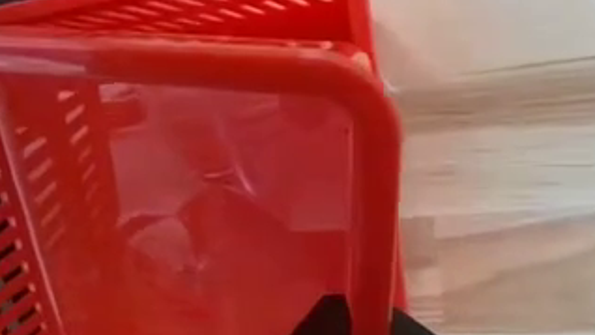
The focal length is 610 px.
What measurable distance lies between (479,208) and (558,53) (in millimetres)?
51

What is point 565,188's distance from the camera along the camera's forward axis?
0.180 m

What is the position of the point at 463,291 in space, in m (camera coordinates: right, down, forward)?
(0.055, 0.041, 0.200)

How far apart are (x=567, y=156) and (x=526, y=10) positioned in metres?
0.043

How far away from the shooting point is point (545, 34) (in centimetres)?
17.0

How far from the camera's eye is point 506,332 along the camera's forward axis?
0.199m

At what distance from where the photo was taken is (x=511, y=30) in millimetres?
173

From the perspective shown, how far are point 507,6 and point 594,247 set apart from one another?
0.076m

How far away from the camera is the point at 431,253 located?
0.200 meters

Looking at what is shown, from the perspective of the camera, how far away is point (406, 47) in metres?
0.184

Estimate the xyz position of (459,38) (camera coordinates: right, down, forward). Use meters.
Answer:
(0.047, -0.037, 0.178)

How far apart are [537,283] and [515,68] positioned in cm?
6.8

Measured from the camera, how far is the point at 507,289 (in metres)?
0.194

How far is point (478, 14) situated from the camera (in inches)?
6.89
